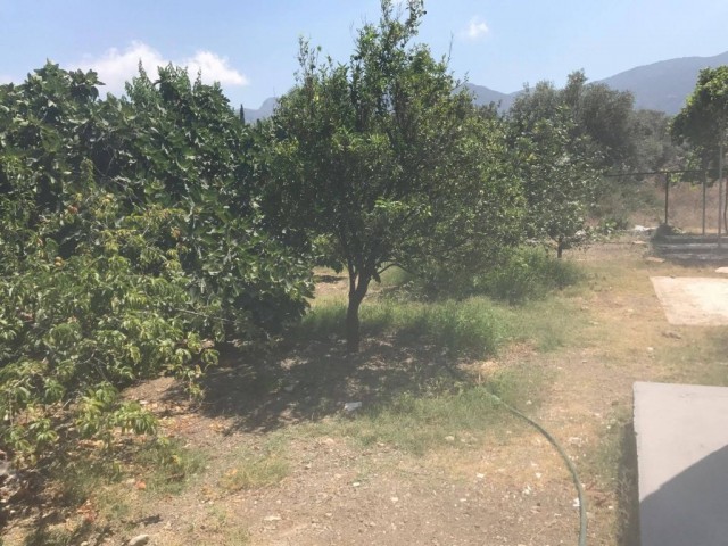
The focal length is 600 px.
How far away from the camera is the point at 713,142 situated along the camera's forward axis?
12.5m

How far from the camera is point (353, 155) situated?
5.02 metres

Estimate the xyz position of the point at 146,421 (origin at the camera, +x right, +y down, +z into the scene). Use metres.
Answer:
(-1.03, 0.70, 2.82)

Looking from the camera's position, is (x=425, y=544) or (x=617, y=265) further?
(x=617, y=265)

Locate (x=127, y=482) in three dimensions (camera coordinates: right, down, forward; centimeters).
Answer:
(-155, 138, 392)

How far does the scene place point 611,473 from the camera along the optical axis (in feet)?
12.1

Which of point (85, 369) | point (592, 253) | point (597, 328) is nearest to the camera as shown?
point (85, 369)

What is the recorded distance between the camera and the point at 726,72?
445 inches

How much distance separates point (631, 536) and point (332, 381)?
3.02 m

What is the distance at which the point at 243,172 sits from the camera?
6.12 meters

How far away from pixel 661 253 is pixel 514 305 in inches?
234

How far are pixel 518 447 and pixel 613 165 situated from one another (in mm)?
20680

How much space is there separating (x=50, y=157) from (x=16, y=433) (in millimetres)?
3284

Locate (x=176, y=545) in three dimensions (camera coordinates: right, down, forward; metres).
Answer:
(-0.99, 1.44, 3.17)

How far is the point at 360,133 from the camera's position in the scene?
17.3ft

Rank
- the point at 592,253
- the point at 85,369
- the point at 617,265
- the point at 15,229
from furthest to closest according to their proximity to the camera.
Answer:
the point at 592,253
the point at 617,265
the point at 15,229
the point at 85,369

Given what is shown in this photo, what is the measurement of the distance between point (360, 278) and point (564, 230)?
4.97m

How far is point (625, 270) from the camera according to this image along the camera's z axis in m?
10.3

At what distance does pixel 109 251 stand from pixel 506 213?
364 cm

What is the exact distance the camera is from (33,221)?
5.04 metres

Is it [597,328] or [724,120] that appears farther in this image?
[724,120]

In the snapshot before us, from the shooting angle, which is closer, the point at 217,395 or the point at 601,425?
the point at 601,425

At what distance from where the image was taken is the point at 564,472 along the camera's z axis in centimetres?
379
